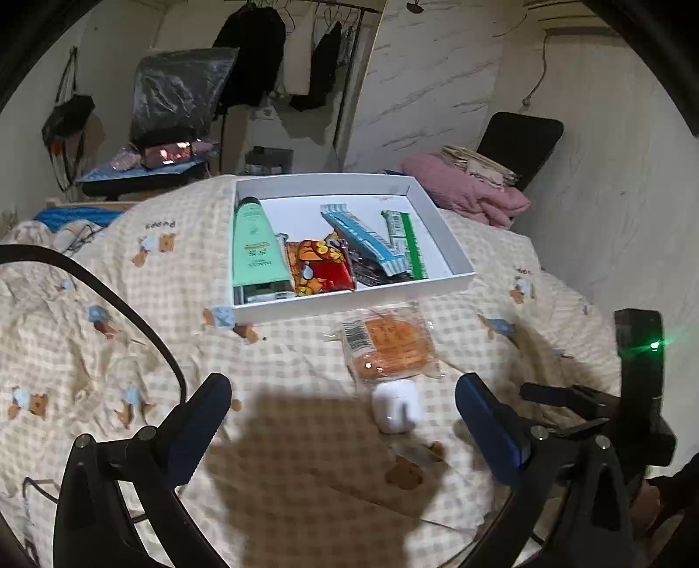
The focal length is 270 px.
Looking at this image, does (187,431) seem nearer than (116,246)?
Yes

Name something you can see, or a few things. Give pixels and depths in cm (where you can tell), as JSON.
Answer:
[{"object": "white box", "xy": [349, 302], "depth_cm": 25.8}, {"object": "wrapped orange pastry", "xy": [389, 345], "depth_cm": 21.9}, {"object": "red snack packet", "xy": [321, 267], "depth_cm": 24.1}, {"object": "blue-striped packet", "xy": [362, 238], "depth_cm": 29.2}, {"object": "black cable", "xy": [131, 315]}, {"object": "pink blanket", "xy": [467, 192], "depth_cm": 63.6}]

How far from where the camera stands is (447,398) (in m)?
0.220

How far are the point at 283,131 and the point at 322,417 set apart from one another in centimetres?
180.7

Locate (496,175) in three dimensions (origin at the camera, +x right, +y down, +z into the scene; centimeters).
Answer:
(47.8, -38.3, 67.2)

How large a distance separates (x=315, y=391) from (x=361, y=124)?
126.1cm

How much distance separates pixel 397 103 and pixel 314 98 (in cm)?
41.6

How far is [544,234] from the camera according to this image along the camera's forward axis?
73.0 centimetres

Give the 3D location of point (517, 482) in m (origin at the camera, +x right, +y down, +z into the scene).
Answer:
(0.050, 0.052, 0.051)

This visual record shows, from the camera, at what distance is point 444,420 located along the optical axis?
212 millimetres

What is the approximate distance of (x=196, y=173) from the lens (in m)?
0.695

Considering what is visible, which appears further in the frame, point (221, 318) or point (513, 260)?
point (513, 260)

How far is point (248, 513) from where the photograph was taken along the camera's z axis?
13.1 cm

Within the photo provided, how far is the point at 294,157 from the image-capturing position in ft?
5.281

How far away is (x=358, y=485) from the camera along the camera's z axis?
0.160 meters

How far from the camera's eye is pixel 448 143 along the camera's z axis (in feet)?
3.730

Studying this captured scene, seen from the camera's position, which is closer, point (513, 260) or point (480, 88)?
point (513, 260)

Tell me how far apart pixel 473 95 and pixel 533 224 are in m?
0.781
